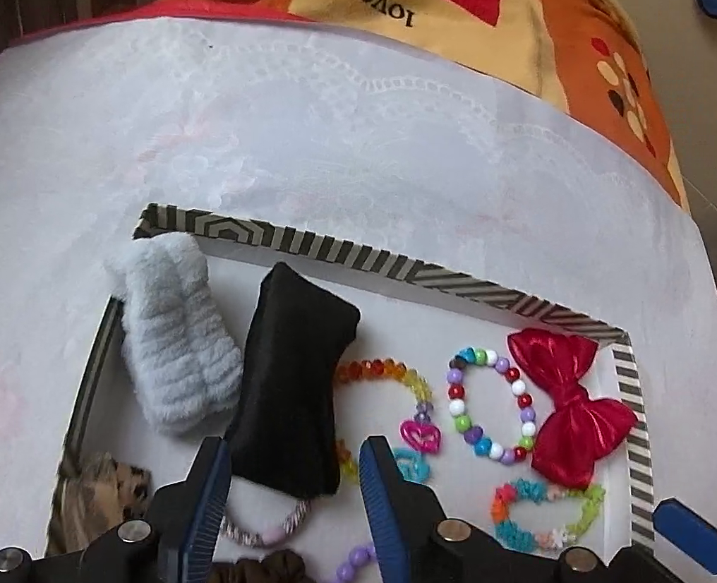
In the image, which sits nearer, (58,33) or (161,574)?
(161,574)

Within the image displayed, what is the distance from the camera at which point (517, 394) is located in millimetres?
255

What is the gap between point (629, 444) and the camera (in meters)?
0.249

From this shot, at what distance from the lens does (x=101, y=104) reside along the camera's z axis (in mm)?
245

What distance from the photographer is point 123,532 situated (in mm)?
66

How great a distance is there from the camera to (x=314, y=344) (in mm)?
188

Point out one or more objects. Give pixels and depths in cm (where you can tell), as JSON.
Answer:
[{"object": "multicolour bead bracelet", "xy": [487, 407]}, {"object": "rainbow bracelet", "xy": [387, 375]}, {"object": "striped-rim tray", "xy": [367, 262], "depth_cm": 23.5}, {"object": "grey fuzzy band", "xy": [176, 344]}, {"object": "black velvet band", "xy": [288, 373]}]

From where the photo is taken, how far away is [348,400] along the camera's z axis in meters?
0.217

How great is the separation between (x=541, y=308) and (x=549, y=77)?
0.245m

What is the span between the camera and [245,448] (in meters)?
0.149

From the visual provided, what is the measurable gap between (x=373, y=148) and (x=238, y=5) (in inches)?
6.35

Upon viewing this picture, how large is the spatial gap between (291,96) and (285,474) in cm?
24.0

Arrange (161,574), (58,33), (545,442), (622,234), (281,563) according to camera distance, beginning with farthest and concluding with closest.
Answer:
(622,234) → (58,33) → (545,442) → (281,563) → (161,574)

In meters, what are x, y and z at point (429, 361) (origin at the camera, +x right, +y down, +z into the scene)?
(0.041, 0.039, 0.246)

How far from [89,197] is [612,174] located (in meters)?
0.427

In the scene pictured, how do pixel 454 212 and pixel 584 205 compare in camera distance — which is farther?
pixel 584 205

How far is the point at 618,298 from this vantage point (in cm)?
34.1

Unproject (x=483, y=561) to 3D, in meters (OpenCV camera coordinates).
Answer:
(0.025, 0.049, 0.067)
